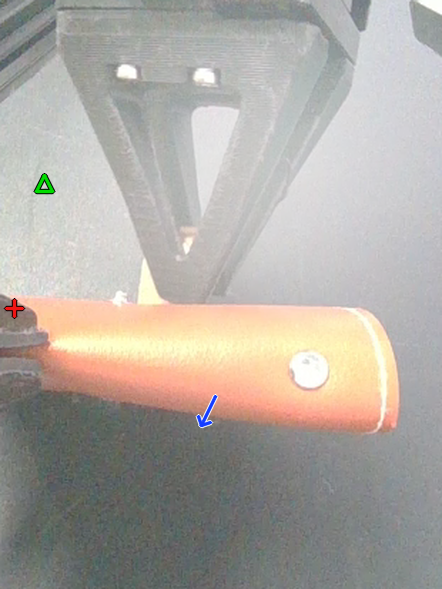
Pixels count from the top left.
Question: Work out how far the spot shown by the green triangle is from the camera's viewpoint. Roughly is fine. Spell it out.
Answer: Twenty-three centimetres.

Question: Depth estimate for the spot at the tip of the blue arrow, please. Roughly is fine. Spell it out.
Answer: Sixteen centimetres.

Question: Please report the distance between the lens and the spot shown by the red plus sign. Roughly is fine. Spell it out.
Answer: Eight centimetres.

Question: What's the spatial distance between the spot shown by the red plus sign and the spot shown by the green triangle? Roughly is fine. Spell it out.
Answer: Sixteen centimetres.

